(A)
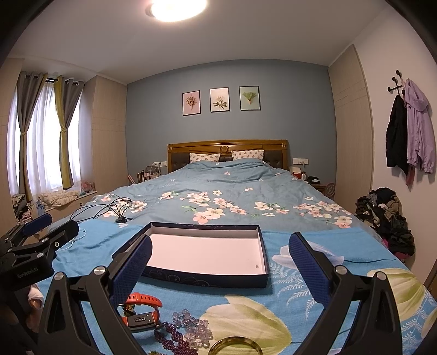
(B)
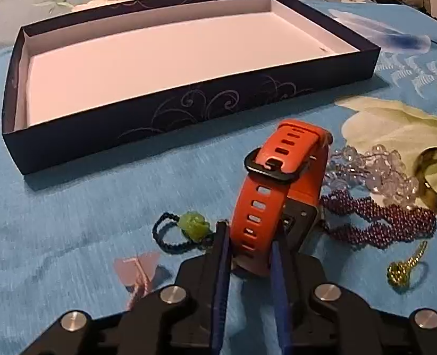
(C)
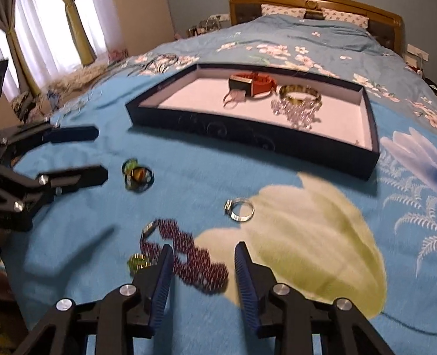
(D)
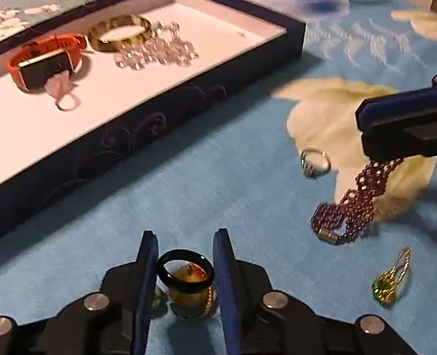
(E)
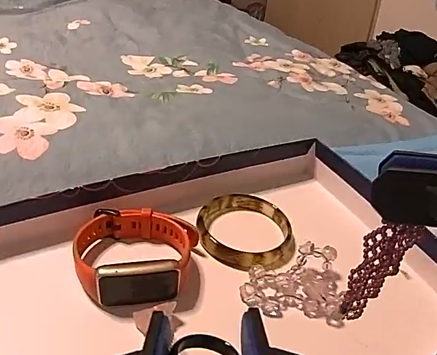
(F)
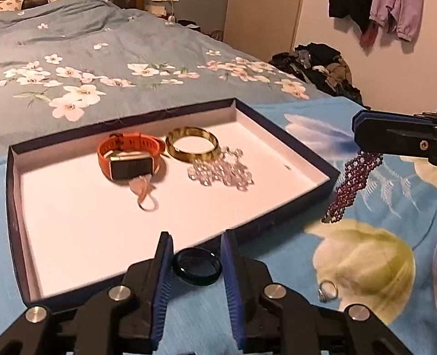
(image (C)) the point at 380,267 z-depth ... 0.11 m.
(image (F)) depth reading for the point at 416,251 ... 0.24 m.
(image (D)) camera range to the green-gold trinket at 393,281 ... 0.13 m.
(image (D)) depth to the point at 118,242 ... 0.15 m.
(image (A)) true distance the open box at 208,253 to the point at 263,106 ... 2.39 m.
